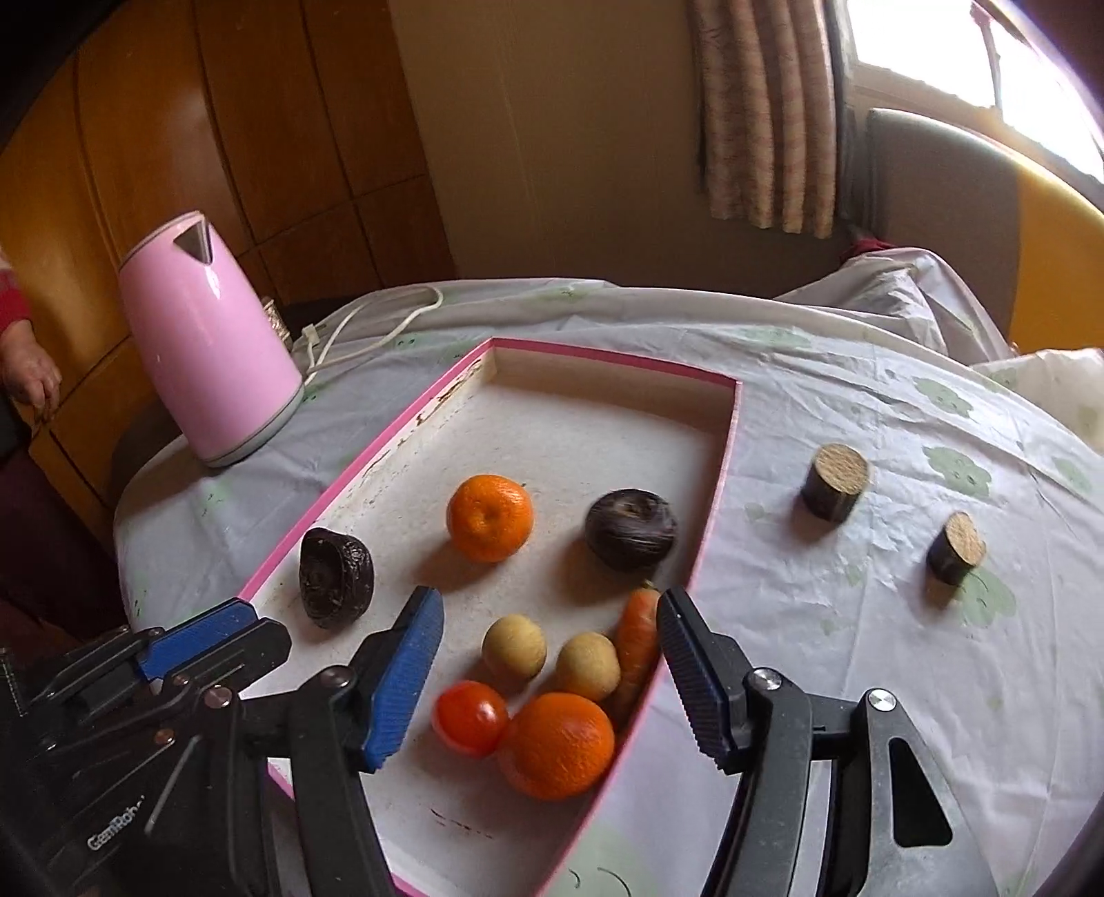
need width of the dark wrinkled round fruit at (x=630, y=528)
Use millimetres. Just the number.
41
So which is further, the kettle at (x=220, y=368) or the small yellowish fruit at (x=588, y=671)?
kettle
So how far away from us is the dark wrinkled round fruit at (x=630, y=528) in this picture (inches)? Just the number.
7.2
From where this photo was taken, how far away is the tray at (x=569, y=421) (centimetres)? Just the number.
27.2
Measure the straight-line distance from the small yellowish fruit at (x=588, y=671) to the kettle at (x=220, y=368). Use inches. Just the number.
14.8
